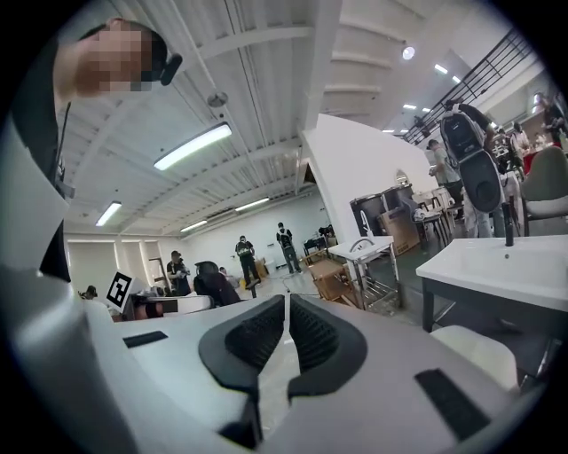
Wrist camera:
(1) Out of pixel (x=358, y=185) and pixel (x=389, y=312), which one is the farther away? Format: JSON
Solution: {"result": "pixel (x=358, y=185)"}
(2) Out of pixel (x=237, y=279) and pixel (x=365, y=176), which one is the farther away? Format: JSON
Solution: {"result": "pixel (x=237, y=279)"}
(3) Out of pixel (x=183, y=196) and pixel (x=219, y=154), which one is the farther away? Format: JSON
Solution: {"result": "pixel (x=183, y=196)"}
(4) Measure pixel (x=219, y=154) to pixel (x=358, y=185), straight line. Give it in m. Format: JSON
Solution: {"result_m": 2.71}
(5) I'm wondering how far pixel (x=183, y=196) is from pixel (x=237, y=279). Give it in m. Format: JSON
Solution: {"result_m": 3.15}
